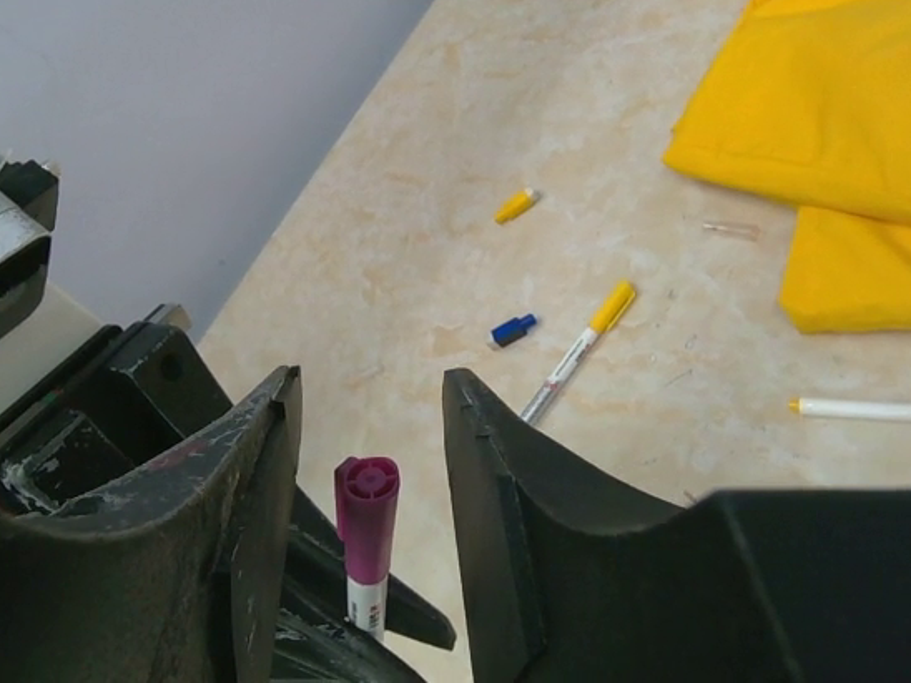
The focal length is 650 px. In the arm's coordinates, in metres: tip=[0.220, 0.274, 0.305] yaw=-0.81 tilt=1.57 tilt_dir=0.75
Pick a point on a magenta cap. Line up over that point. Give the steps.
Magenta cap: at (366, 482)
Spot straight below the gripper: (703, 628)
Gap right in the picture ≈ -0.001 m
Gap up in the picture ≈ -0.025 m (measured parallel to the ground, though from here the point appears above the landing spot)
Picture right, in the arm's axes = (cos(yaw), sin(yaw)) = (cos(-0.81), sin(-0.81)) = (0.689, -0.724)
Picture up, in the arm's axes = (-sin(yaw), cos(yaw)) = (0.724, 0.689)
Move = gap right × picture right + gap up × picture up = -0.001 × (0.689, -0.724) + (-0.025) × (0.724, 0.689) = (-0.019, -0.017) m
Target = tip + move = (0.220, 0.274) + (-0.019, -0.017) = (0.201, 0.257) m
Distance to move = √((-0.019)² + (-0.017)²) = 0.025 m
Lined up already (within 0.02 m)? 0.025 ≥ 0.02, so no
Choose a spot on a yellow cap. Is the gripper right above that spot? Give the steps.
Yellow cap: at (614, 308)
Spot straight below the gripper: (703, 628)
Gap right in the picture ≈ 0.005 m (measured parallel to the ground, though from here the point appears left of the landing spot)
Gap up in the picture ≈ 0.197 m
Picture right, in the arm's axes = (cos(yaw), sin(yaw)) = (cos(-0.81), sin(-0.81)) = (0.689, -0.724)
Picture up, in the arm's axes = (-sin(yaw), cos(yaw)) = (0.724, 0.689)
Move = gap right × picture right + gap up × picture up = 0.005 × (0.689, -0.724) + 0.197 × (0.724, 0.689) = (0.146, 0.132) m
Target = tip + move = (0.220, 0.274) + (0.146, 0.132) = (0.366, 0.406) m
Distance to move = √(0.146² + 0.132²) = 0.197 m
Lined up (within 0.02 m)? 0.197 ≥ 0.02, so no
